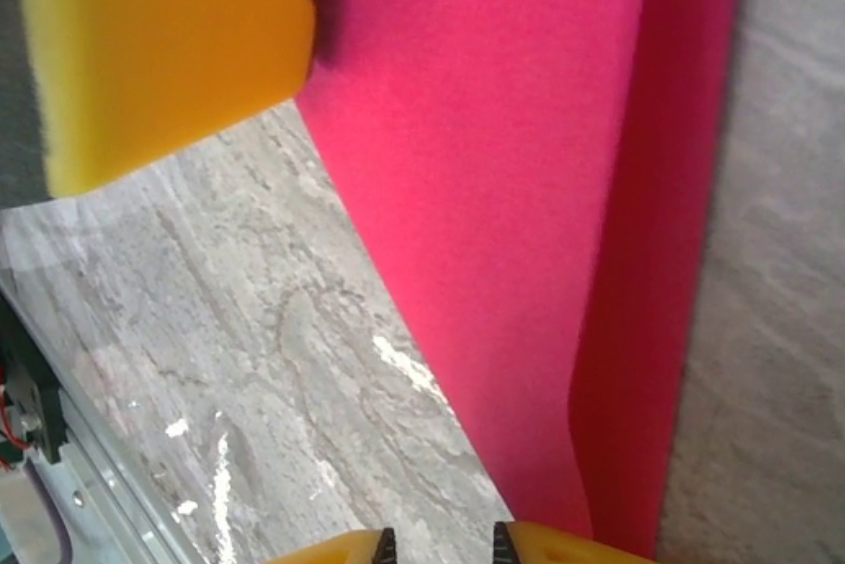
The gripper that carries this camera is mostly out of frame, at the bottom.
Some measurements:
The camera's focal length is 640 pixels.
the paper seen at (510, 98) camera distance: 3 in
